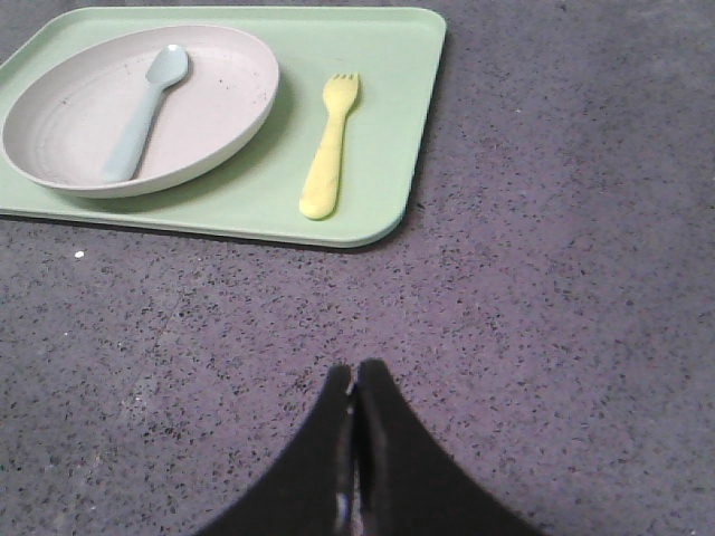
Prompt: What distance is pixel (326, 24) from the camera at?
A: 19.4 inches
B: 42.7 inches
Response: A

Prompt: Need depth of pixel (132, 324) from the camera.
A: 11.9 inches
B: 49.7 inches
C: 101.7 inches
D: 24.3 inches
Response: A

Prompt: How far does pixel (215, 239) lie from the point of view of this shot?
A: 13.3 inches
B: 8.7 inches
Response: A

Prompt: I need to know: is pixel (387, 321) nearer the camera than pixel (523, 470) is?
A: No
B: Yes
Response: A

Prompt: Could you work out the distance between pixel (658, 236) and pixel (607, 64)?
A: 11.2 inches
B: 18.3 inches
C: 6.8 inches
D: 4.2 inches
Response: C

